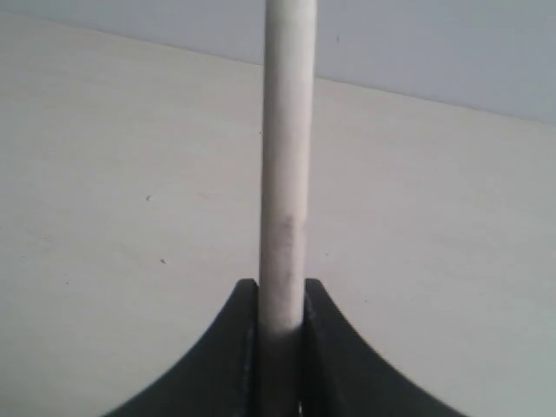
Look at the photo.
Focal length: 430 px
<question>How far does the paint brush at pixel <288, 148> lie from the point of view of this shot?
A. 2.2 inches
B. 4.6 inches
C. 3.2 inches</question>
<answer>C. 3.2 inches</answer>
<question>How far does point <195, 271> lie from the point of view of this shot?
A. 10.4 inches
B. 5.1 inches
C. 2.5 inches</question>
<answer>A. 10.4 inches</answer>
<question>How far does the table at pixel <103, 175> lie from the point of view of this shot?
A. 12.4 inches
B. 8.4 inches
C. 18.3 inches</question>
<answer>A. 12.4 inches</answer>
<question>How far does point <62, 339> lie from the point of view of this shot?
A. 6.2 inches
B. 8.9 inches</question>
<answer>B. 8.9 inches</answer>
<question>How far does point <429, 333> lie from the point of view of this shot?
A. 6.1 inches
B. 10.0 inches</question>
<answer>B. 10.0 inches</answer>
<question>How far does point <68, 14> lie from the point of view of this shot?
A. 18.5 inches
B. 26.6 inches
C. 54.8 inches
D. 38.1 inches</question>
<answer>A. 18.5 inches</answer>
